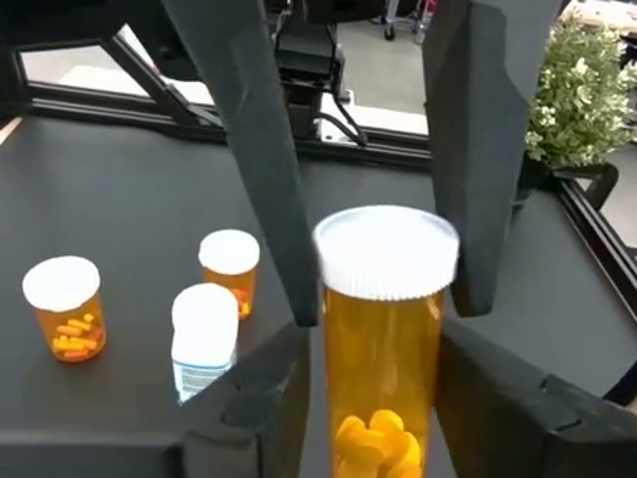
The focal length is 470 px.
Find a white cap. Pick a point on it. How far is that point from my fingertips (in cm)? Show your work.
Where the fingertips would meet: pixel (367, 332), depth: about 10.9 cm
White cap: pixel (388, 246), depth: about 8.2 cm
Ahead = object depth - fingertip depth = 8.2 - 10.9 = -2.7 cm
Right of the fingertips: about 0.1 cm
Down from the fingertips: about -2.0 cm
Distance = sqrt(ahead^2 + right^2 + down^2) = sqrt((-2.7)^2 + 0.1^2 + (-2.0)^2) = 3.4 cm
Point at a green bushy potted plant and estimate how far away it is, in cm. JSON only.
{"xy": [580, 106], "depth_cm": 44.7}
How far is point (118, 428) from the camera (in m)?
0.304
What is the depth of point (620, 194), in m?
2.514
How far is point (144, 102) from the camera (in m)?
0.615
